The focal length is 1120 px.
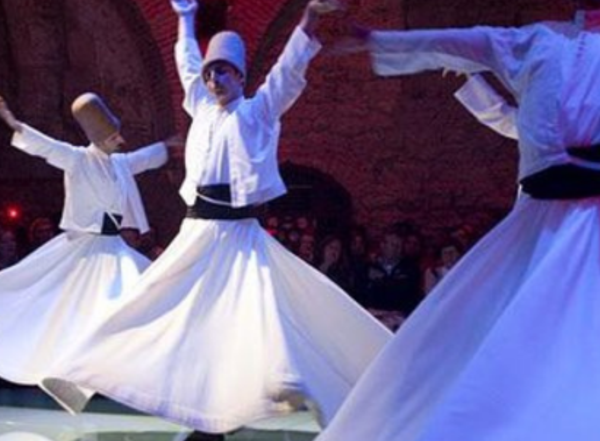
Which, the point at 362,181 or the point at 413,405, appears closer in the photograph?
the point at 413,405

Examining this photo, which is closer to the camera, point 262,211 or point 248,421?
point 248,421

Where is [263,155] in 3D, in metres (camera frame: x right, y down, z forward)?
(-0.19, -0.34, 5.87)

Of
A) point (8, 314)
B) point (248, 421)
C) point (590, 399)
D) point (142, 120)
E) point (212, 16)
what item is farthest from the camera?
point (142, 120)

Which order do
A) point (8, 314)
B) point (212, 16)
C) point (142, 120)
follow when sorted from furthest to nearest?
point (142, 120) > point (212, 16) > point (8, 314)

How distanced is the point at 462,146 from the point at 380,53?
837 centimetres

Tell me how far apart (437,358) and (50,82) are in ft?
31.8

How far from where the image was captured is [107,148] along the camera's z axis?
8.05m

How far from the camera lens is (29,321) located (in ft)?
24.3

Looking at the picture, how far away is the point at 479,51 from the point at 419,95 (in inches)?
331

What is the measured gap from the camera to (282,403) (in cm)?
509

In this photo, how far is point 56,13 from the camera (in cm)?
1236

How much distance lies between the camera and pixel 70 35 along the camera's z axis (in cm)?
1231

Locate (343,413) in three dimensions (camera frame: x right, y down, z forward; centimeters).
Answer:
(15, 65, 376)

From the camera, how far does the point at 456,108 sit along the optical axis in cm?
1218

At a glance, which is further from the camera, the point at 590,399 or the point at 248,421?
the point at 248,421

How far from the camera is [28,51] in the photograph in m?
12.6

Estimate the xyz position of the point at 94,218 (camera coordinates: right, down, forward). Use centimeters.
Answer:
(-142, -2, 771)

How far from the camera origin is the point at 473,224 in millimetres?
11778

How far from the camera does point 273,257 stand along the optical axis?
5.71 m

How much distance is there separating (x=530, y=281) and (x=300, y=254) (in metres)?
7.09

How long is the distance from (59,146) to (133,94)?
428 centimetres

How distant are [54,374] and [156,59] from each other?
6.11 m
